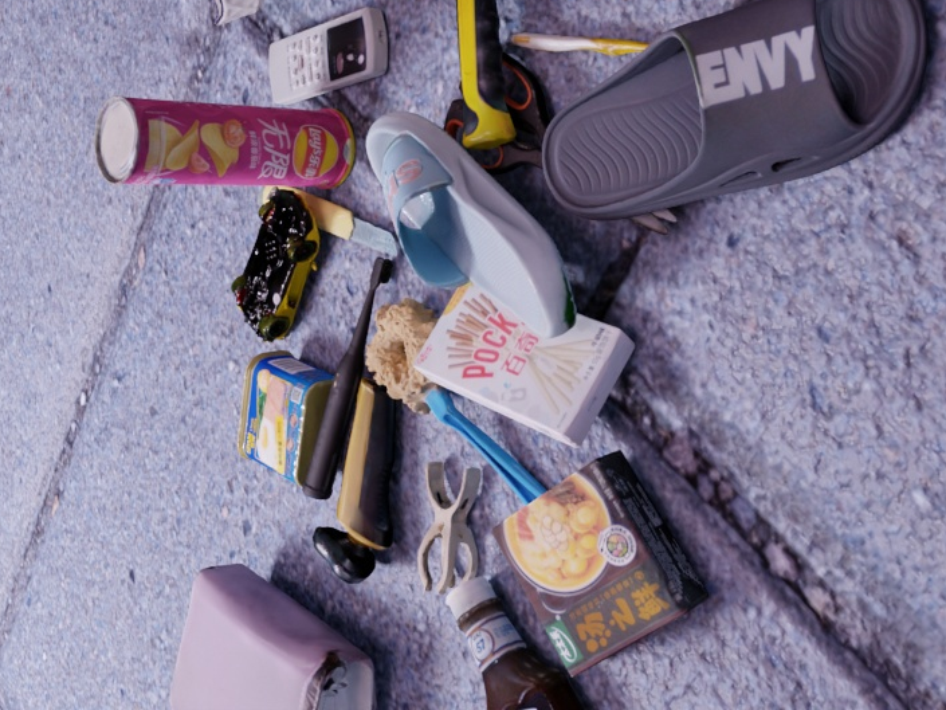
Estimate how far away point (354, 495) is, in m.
0.995
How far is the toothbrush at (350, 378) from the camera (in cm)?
103.7
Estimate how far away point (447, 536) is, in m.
0.948
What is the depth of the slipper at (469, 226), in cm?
89.3
